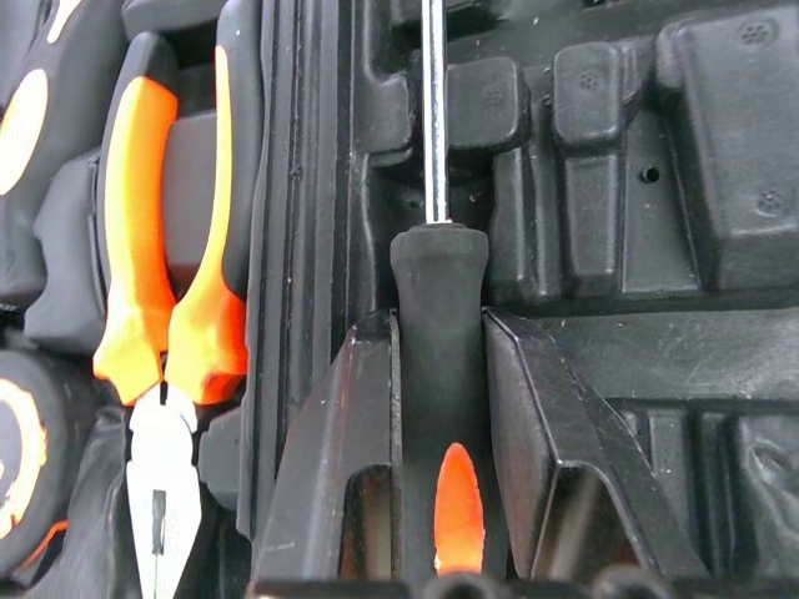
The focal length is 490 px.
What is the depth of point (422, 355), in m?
0.090
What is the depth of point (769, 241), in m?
0.077
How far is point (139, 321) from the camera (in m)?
0.113
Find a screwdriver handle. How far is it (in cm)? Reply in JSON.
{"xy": [131, 348], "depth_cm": 11.2}
